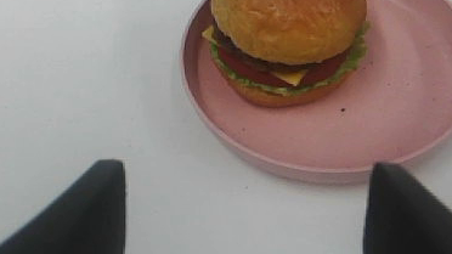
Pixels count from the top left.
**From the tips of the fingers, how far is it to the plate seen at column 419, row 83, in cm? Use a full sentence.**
The separation between the fingertips and the plate seen at column 419, row 83 measures 32.3 cm.

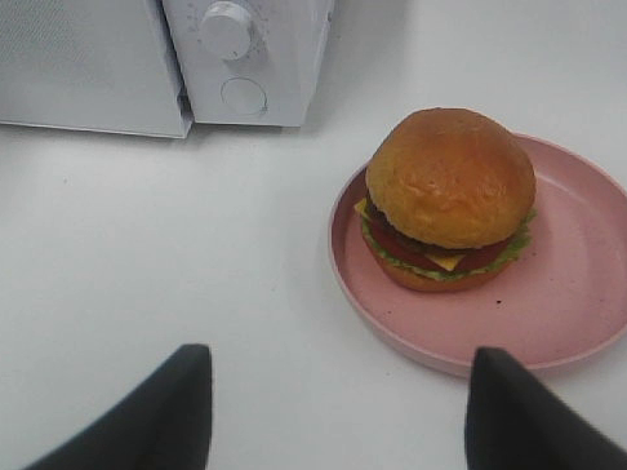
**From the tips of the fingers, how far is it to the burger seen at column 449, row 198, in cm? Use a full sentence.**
The separation between the fingertips and the burger seen at column 449, row 198 measures 25.3 cm.

